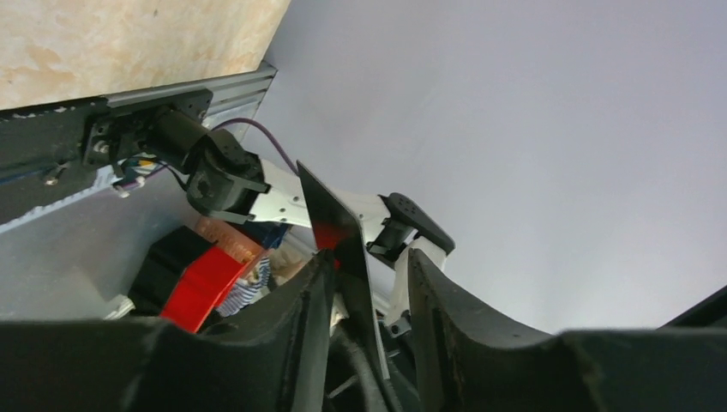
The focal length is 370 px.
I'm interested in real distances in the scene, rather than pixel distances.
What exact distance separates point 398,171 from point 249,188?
0.369 m

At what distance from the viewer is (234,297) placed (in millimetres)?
862

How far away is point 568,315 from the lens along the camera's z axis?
785mm

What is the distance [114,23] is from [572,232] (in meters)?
0.753

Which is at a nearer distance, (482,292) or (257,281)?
(482,292)

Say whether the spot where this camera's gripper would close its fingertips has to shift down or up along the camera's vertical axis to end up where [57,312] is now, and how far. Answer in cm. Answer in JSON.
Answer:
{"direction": "down", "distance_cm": 13.8}

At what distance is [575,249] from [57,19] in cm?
80.6

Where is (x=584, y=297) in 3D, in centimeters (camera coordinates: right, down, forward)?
(44.4, 18.9, 75.9)

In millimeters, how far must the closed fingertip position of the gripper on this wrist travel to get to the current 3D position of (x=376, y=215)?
382

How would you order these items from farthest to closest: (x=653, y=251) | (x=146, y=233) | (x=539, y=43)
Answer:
(x=653, y=251) → (x=146, y=233) → (x=539, y=43)

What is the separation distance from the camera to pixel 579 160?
652 millimetres

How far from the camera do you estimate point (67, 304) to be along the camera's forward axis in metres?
0.546

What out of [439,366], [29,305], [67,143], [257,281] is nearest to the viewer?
[439,366]

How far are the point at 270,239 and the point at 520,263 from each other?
1.683 feet

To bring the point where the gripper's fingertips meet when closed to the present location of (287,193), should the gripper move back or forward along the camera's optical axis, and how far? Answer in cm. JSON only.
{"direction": "forward", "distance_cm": 30.2}

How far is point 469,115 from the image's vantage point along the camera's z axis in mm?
662

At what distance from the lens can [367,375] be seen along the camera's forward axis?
0.578 ft

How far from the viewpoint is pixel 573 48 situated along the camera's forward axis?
588 mm

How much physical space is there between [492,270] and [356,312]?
67.0 centimetres

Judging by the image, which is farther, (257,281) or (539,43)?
(257,281)

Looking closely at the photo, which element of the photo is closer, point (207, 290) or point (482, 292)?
point (207, 290)

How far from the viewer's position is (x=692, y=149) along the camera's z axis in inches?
23.92

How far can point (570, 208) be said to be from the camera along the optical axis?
2.262 feet

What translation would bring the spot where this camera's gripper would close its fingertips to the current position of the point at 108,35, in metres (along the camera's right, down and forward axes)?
(-0.221, -0.163, 0.160)

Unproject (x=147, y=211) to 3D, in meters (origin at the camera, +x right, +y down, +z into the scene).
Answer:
(-0.358, 0.009, 0.591)

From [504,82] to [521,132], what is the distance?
9.3 cm

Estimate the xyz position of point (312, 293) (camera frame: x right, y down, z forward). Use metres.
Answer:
(-0.015, 0.022, 0.095)
